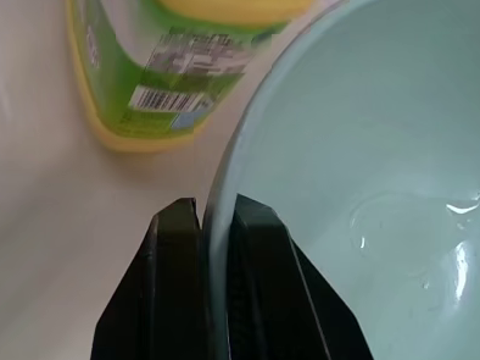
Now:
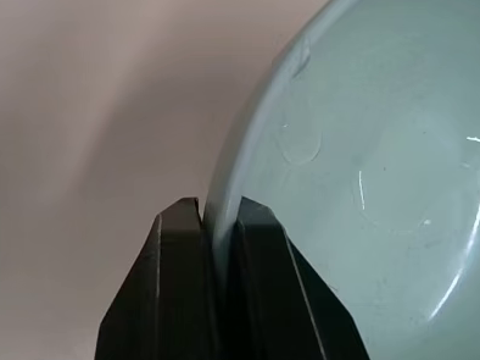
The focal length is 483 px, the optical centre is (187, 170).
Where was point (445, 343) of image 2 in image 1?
out of view
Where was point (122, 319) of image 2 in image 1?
on the gripper
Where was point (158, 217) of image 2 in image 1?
on the gripper
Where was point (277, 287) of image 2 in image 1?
on the gripper
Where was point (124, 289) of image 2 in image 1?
on the gripper
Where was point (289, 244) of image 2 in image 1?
on the gripper
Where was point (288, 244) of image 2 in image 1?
on the gripper
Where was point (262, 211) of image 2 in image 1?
on the gripper
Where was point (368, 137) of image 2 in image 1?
out of view
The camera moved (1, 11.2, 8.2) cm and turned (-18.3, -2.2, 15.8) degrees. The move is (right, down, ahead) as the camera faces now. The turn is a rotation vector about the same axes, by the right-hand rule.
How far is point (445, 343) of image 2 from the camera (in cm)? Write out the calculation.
Same point in image 1: out of view, so can't triangulate
Depth ≈ 14.1 cm
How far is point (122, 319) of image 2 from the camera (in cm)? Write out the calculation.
Same point in image 1: it moves with the camera, so can't triangulate
Depth ≈ 6.4 cm
